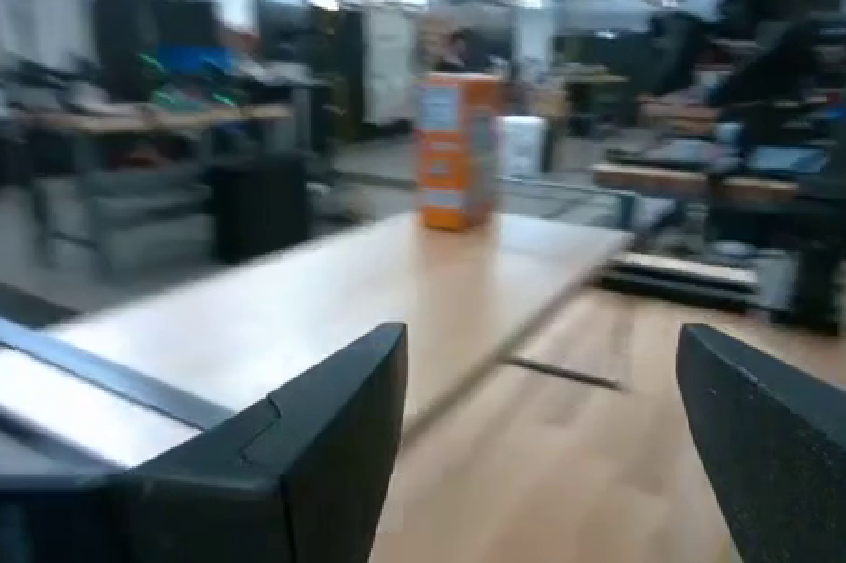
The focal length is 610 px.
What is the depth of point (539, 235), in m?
0.496
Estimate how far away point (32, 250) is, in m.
3.527
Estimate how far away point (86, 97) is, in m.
3.115
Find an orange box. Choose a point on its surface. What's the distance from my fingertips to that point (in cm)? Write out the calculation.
Where the fingertips would meet: at (552, 353), depth ≈ 11.0 cm
Orange box: at (461, 101), depth ≈ 46.1 cm
Ahead = object depth − fingertip depth = 46.1 − 11.0 = 35.1 cm
Right of the fingertips ≈ -3.7 cm
Down from the fingertips ≈ -13.0 cm
Total distance = √(ahead² + right² + down²) = √(35.1² + (-3.7)² + (-13.0)²) = 37.6 cm
